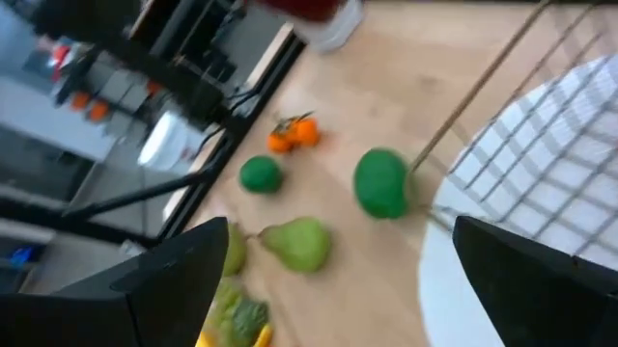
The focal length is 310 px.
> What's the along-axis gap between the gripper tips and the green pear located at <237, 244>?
0.356 m
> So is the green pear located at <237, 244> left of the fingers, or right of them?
Left
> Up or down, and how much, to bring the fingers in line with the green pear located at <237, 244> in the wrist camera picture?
Down: 0.238 m
